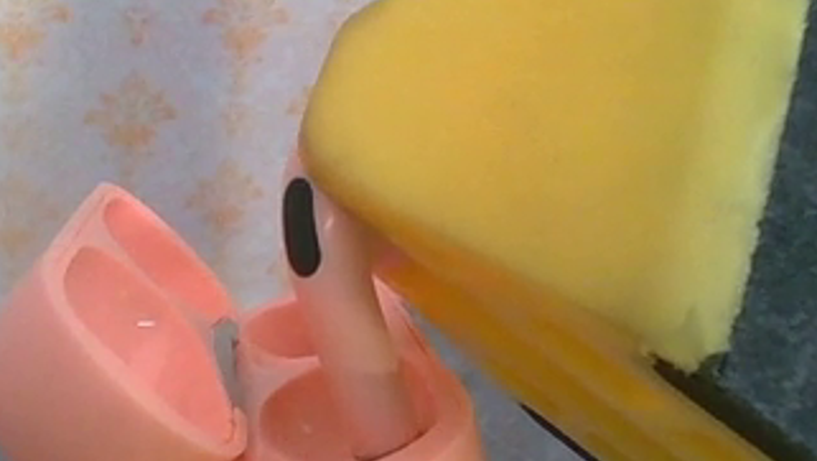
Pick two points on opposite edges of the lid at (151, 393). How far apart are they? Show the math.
True size: about 2.0 cm
Opposite edges: (16, 285), (233, 459)
Apparent size = sqrt((233 - 16)^2 + (459 - 285)^2) = 278 px
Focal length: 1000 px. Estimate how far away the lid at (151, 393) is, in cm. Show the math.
Distance = focal length * true size / apparent size = 1000 * 2.0 / 278 = 7.2 cm
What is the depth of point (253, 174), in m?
0.69
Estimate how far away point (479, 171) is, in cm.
6.7
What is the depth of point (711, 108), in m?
0.06
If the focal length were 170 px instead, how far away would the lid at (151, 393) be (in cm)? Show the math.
Distance = focal length * true size / apparent size = 170 * 2.0 / 278 = 1.2 cm
